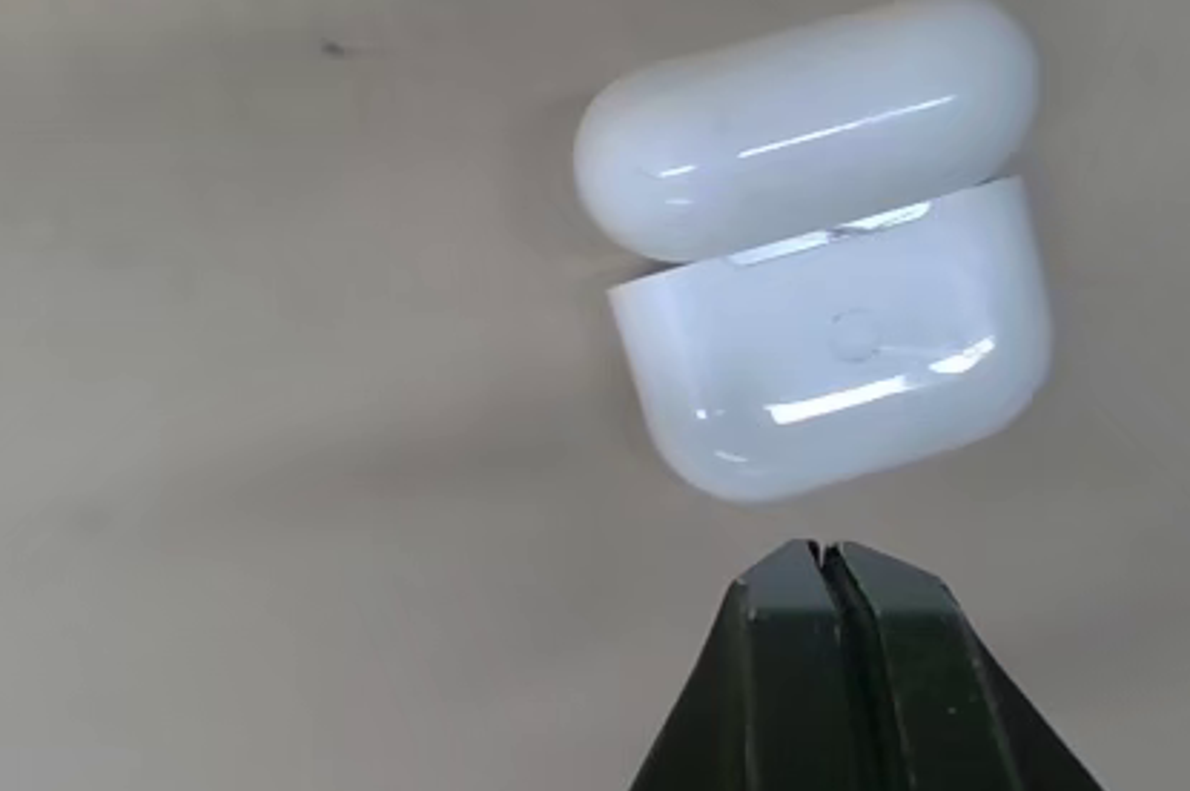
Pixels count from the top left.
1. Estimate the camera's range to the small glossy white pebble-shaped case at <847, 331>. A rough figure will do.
I'd say 12 centimeters.
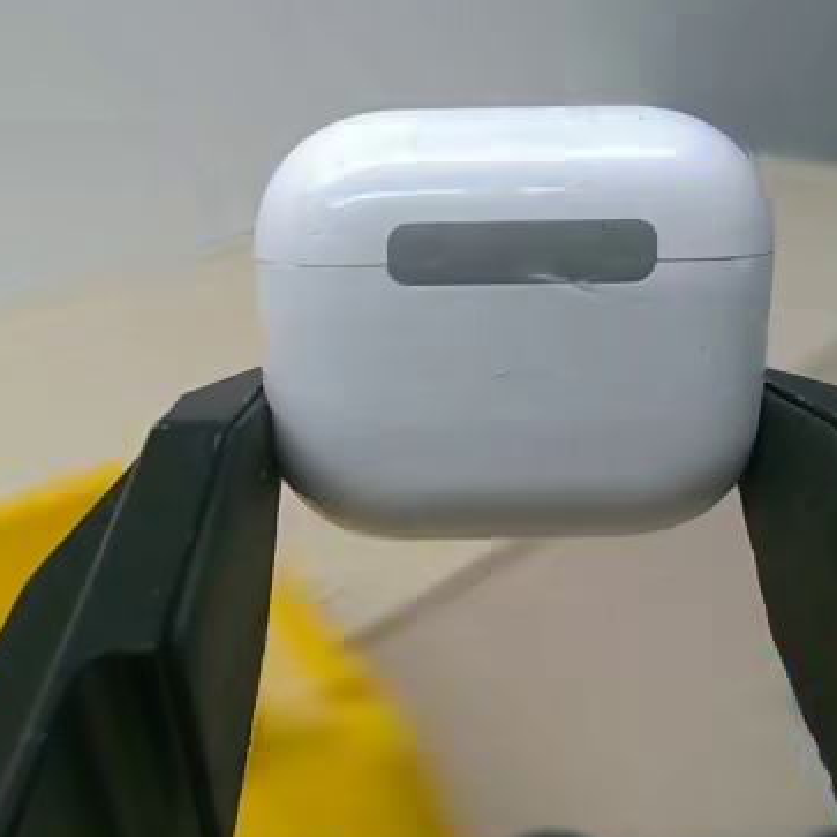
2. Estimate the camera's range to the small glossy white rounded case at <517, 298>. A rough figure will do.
I'd say 8 centimeters.
